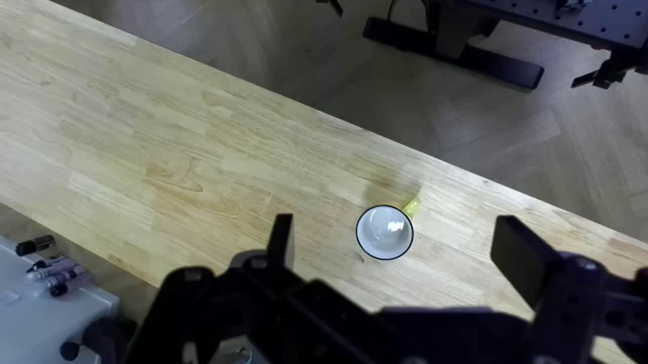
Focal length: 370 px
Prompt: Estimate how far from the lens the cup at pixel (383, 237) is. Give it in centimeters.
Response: Somewhere near 70.2 centimeters.

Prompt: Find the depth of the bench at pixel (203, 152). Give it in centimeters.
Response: Roughly 78.2 centimeters from the viewpoint.

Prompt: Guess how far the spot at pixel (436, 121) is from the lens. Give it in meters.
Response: That's 1.311 meters.

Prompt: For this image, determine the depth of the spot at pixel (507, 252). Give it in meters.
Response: Close to 0.148 meters.

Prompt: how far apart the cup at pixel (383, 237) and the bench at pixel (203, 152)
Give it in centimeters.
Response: Straight line: 41.1 centimeters.

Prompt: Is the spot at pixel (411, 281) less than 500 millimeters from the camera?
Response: No.

